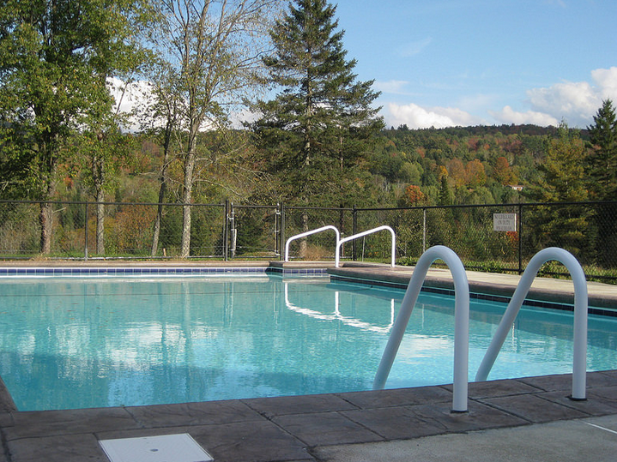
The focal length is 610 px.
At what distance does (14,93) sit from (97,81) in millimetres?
2050

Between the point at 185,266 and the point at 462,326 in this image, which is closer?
the point at 462,326

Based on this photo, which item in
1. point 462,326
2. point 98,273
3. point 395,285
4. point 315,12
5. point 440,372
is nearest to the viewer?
point 462,326

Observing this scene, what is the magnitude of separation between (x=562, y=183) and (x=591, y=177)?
2.34 meters

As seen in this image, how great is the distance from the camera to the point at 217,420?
242 cm

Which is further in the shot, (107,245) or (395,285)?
(107,245)

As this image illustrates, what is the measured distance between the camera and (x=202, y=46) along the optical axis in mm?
17406

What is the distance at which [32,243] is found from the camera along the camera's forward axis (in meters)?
16.6

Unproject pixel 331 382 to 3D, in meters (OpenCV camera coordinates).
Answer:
(0.17, 1.12, 4.46)

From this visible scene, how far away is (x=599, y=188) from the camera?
1672 inches

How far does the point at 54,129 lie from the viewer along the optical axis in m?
15.9

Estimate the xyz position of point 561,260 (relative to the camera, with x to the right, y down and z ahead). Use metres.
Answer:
(1.20, 0.14, 2.88)

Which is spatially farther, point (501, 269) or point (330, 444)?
point (501, 269)

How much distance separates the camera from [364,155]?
29047 mm

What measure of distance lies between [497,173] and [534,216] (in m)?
29.3

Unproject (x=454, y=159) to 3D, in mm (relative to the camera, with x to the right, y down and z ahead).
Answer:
(15472, -7555, 64313)

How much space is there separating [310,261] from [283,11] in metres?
8.85

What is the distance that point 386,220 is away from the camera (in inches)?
930

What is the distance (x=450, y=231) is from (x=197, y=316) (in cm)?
1472

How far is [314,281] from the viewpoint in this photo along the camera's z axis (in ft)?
39.1

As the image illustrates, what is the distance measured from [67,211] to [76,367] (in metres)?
16.3

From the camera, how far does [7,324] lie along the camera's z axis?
6.70 m

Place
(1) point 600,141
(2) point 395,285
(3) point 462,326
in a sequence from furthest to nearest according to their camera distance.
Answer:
(1) point 600,141, (2) point 395,285, (3) point 462,326
